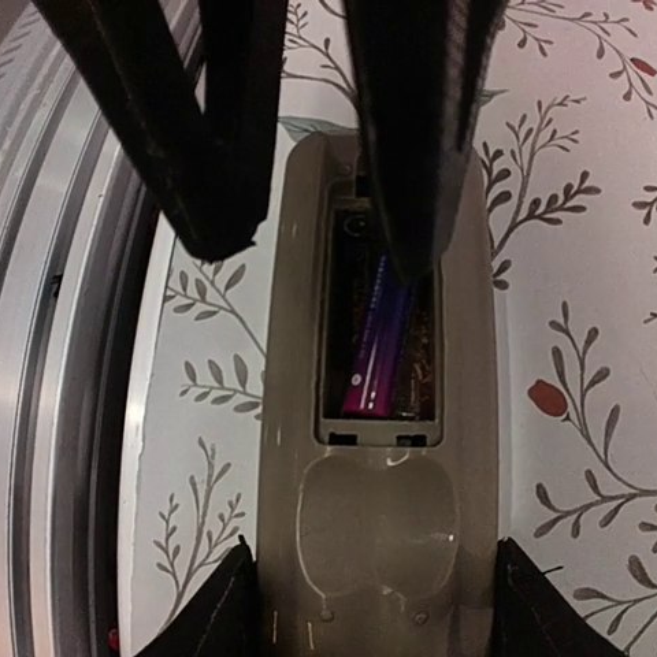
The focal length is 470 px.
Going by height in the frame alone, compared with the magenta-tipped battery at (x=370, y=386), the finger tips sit lower.
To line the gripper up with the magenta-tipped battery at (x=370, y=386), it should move 0.1 cm left and 3.9 cm up.
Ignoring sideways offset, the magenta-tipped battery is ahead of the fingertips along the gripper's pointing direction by 1.2 cm.
